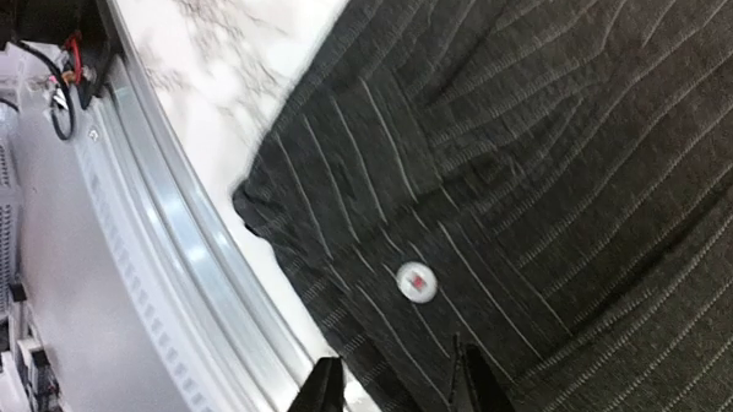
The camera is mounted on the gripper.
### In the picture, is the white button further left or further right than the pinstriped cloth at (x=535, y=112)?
left

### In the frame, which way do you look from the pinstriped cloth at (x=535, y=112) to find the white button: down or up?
down

